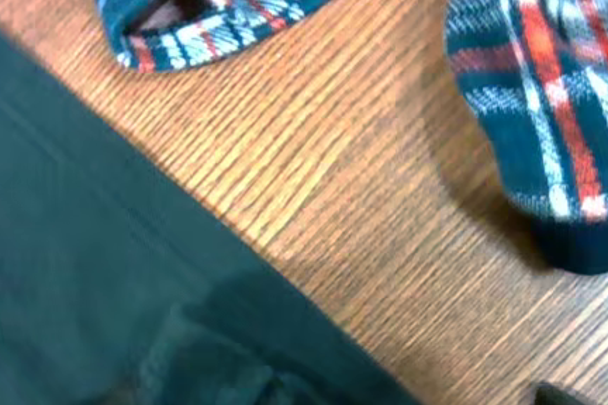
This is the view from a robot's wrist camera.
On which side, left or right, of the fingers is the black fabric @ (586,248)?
right
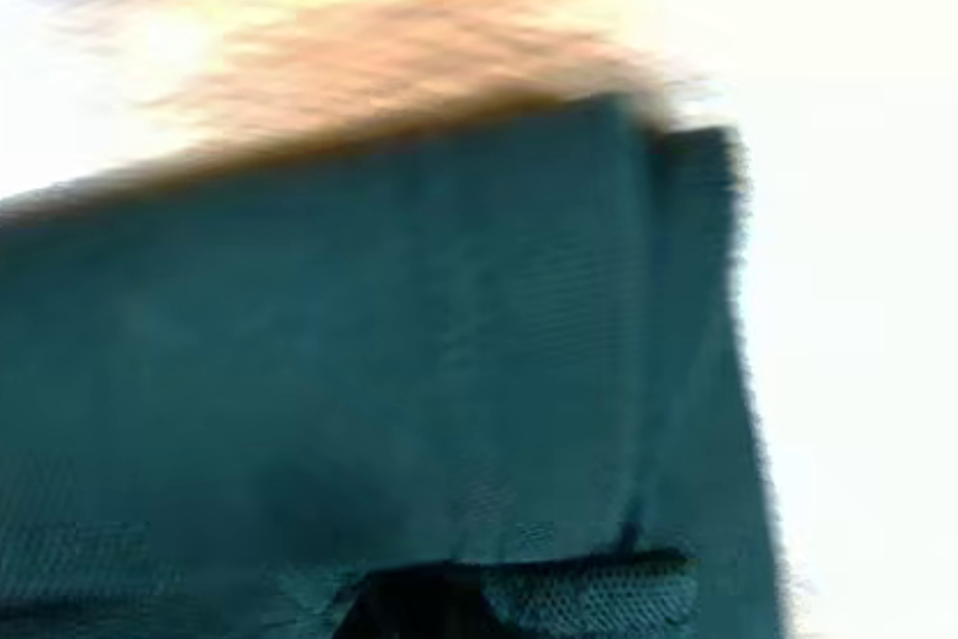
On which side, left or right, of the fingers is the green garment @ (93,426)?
left
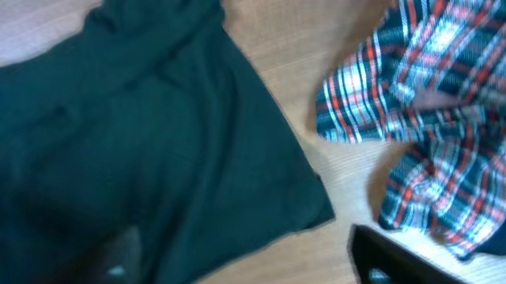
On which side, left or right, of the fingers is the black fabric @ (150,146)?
left
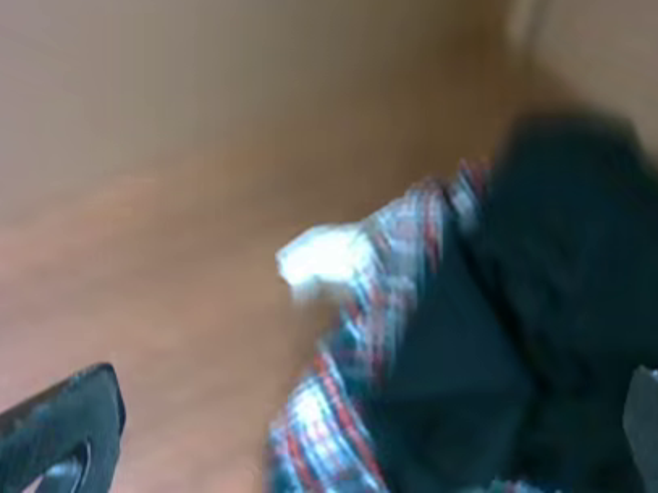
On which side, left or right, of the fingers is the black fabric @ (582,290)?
right
